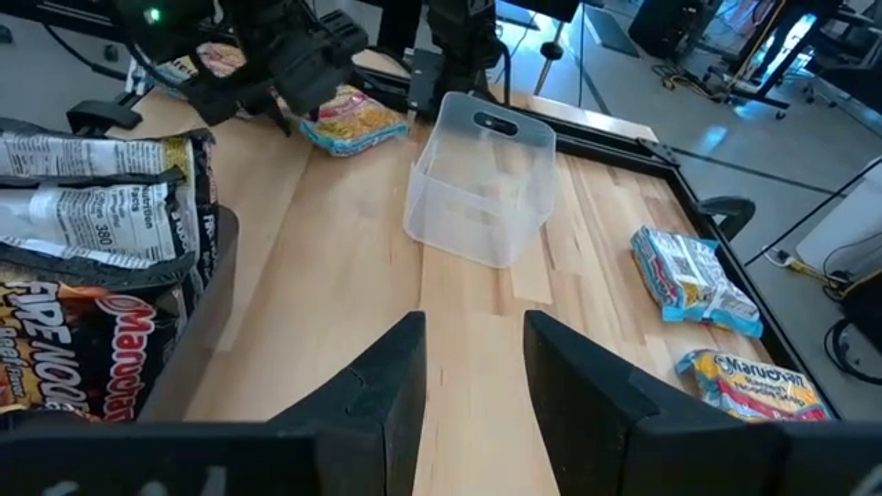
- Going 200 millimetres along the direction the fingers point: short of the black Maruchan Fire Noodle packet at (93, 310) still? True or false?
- False.
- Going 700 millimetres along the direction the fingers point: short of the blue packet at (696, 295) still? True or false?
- False.
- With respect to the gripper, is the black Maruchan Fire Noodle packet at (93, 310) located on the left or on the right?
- Left.
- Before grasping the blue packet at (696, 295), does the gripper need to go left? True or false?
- False.
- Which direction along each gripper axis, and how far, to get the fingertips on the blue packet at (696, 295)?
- Right: 259 millimetres, down: 148 millimetres, forward: 320 millimetres.
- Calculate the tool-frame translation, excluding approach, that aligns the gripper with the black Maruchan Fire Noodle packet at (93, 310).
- Left: 171 millimetres, down: 42 millimetres.
